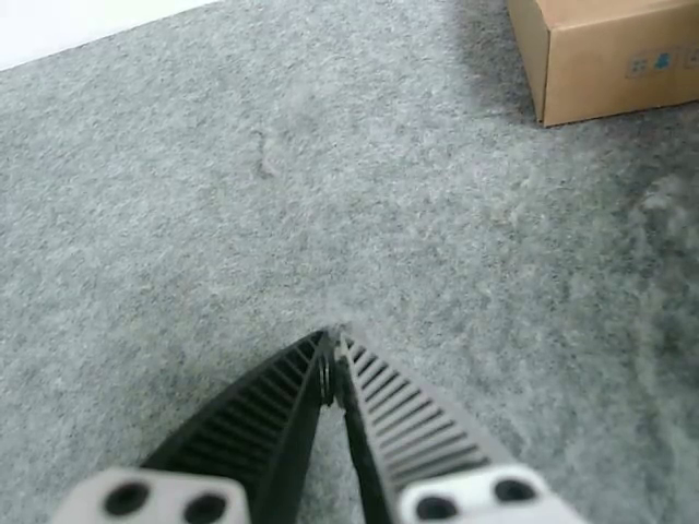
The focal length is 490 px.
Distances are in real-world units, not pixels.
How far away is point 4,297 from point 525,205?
0.280 m

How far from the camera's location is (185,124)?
32.2cm

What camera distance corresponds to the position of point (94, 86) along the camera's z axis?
0.382 metres

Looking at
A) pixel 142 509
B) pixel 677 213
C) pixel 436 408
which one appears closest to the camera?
pixel 142 509

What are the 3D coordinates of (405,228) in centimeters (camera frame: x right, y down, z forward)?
(2.6, -1.5, 22.9)

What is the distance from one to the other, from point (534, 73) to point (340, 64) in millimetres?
127

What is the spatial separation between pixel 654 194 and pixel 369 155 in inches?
5.19

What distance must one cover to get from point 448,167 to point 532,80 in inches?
2.32

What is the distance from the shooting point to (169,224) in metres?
0.273

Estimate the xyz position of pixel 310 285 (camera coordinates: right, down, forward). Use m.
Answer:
(-0.018, 0.011, 0.225)

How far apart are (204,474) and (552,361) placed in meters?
0.137

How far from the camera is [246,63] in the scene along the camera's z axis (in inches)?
13.50

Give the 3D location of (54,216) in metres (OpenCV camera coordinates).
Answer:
(-0.182, -0.028, 0.305)

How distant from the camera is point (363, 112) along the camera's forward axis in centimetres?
28.2

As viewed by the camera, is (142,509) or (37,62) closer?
(142,509)

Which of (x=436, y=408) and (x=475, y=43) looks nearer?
(x=436, y=408)

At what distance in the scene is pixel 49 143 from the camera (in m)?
0.354

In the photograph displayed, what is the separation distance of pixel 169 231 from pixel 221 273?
4.9 cm

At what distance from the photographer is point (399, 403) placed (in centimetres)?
9.9

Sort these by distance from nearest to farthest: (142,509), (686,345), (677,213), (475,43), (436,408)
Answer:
(142,509) → (436,408) → (686,345) → (677,213) → (475,43)

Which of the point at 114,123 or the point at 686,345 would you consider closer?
the point at 686,345

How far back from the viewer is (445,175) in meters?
0.240

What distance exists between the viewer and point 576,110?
229 mm
